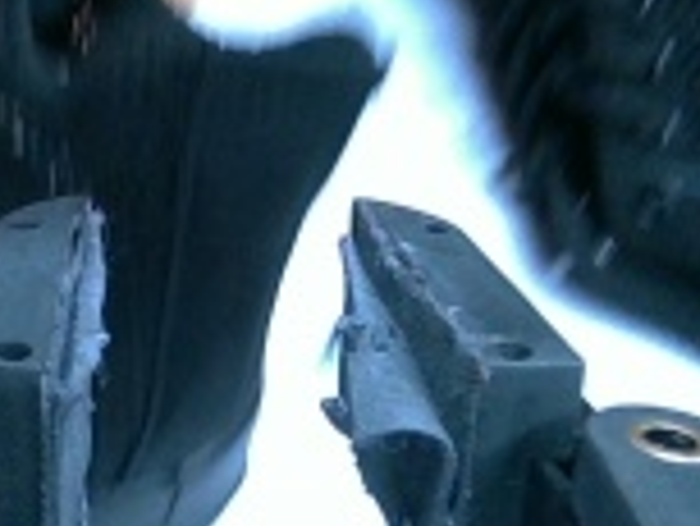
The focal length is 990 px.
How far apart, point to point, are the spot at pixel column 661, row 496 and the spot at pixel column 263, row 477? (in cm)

15.1cm

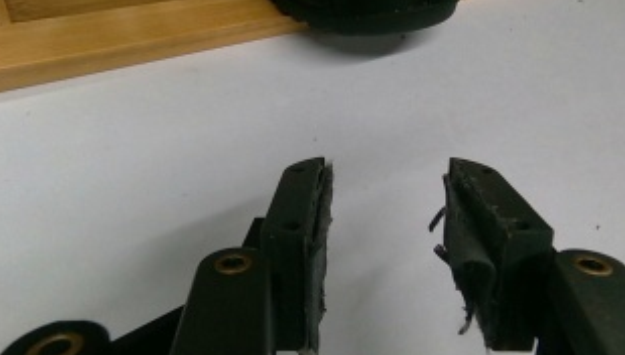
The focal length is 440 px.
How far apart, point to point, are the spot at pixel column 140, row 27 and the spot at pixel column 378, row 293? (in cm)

12.7cm

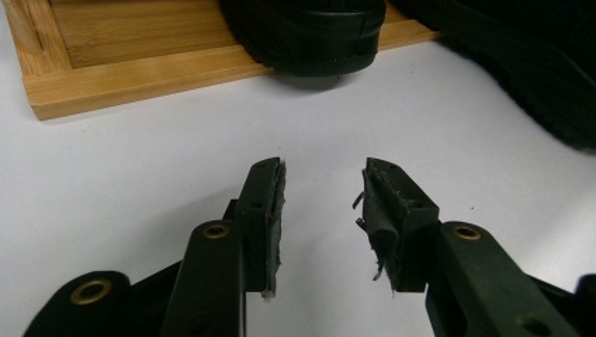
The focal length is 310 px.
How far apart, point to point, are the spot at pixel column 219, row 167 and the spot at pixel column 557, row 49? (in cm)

25.0cm

